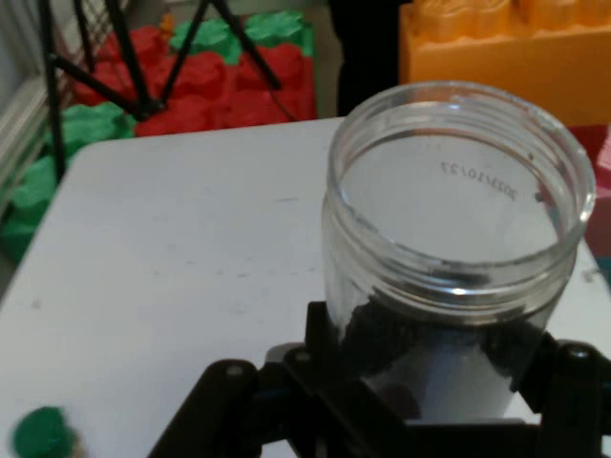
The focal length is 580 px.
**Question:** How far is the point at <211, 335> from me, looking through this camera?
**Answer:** Around 54.7cm

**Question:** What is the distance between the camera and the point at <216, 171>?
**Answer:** Around 73.8cm

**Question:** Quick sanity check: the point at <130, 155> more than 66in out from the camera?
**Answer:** No

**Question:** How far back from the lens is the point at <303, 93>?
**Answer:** Around 98.2cm

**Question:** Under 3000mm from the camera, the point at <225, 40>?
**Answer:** Yes

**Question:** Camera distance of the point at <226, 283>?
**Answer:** Around 59.2cm

